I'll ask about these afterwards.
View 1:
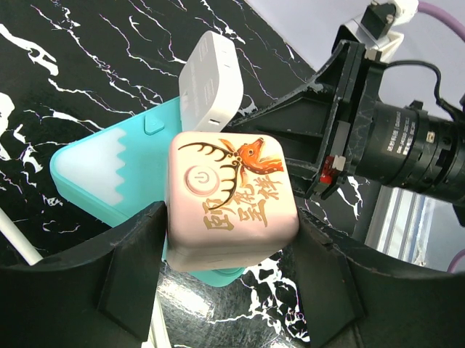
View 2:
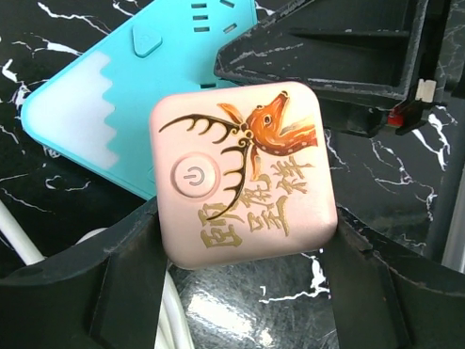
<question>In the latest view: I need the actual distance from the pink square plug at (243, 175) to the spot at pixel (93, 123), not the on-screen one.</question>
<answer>91 millimetres.</answer>
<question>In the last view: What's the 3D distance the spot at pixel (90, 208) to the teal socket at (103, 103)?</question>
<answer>71 millimetres.</answer>
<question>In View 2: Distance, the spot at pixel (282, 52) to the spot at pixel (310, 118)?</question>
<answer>48 millimetres.</answer>
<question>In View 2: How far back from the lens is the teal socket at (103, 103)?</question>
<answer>173 millimetres.</answer>
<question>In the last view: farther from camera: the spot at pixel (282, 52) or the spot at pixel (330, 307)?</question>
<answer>The spot at pixel (330, 307).</answer>
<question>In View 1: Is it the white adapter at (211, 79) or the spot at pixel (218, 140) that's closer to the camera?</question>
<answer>The spot at pixel (218, 140).</answer>
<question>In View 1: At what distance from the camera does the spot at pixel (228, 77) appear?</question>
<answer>158 millimetres.</answer>
